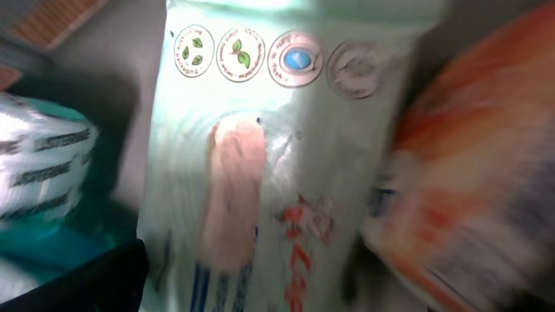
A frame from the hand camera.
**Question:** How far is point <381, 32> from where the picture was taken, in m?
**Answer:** approximately 0.093 m

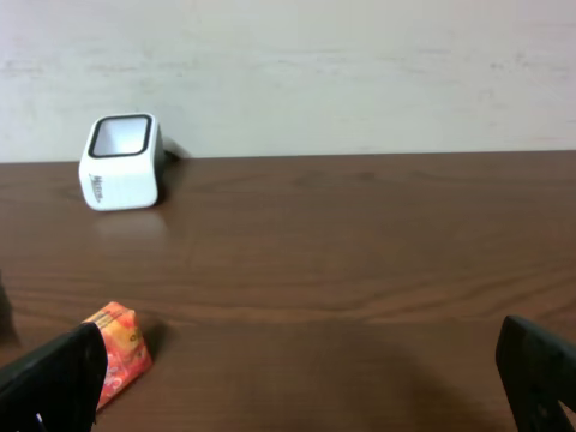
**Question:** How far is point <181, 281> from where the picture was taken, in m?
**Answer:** approximately 0.359 m

